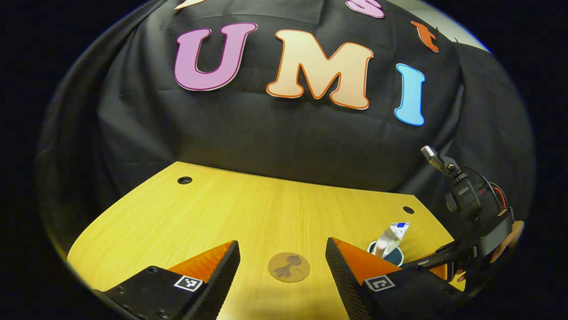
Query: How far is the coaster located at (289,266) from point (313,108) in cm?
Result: Roughly 53.0 cm in a straight line.
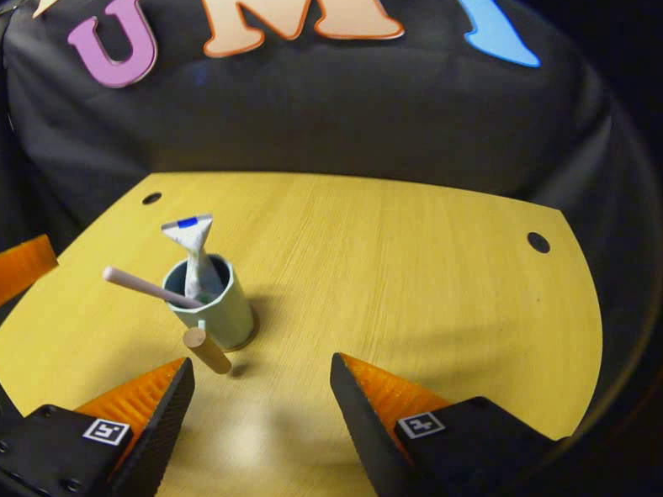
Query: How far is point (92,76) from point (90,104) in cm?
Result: Roughly 9.5 cm in a straight line.
